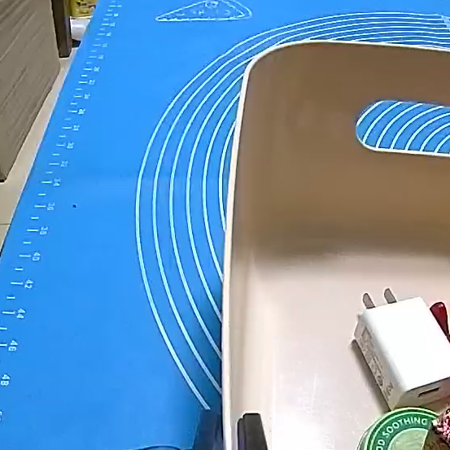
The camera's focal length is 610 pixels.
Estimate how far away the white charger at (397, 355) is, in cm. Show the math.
True size ~ 4.0 cm
Edge pixels: (369, 370), (444, 331)
Apparent size = sqrt((444 - 369)**2 + (370 - 331)**2) = 85 px
Distance from the camera = focal length * true size / apparent size = 610 * 4.0 / 85 = 28.7 cm
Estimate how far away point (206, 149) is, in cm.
39.4
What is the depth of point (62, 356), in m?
0.287
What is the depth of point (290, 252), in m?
0.327
